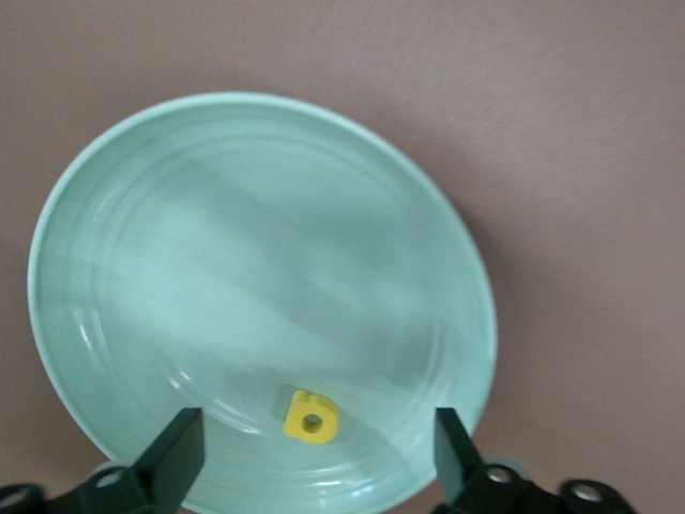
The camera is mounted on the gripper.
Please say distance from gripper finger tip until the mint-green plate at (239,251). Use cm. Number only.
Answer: 7.9
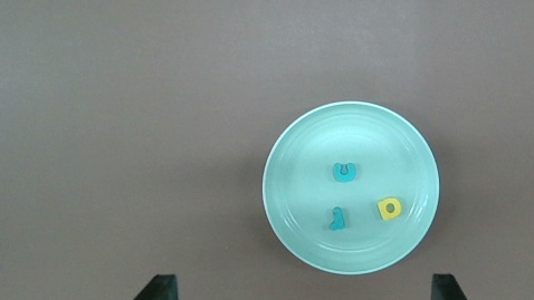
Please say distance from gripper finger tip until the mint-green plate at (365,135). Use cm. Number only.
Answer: 34.2
